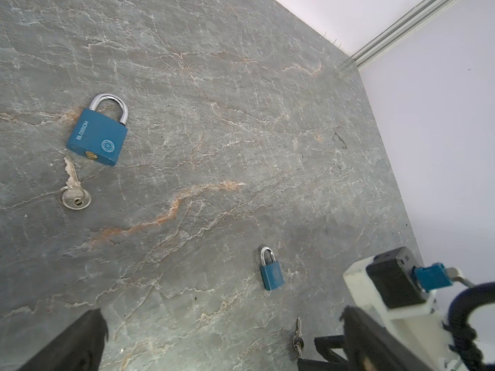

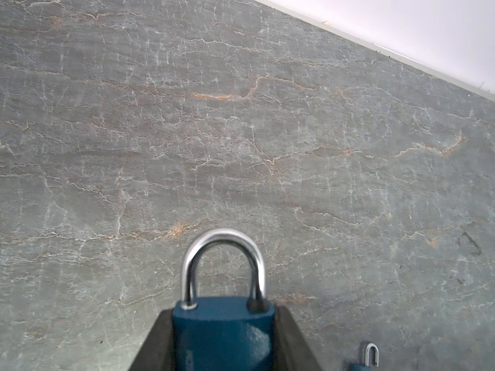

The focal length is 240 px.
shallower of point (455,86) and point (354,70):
point (354,70)
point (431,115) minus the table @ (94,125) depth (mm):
214
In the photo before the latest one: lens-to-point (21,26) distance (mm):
181
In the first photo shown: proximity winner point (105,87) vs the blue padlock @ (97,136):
blue padlock @ (97,136)
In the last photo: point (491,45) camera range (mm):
486
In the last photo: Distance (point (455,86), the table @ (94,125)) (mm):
645
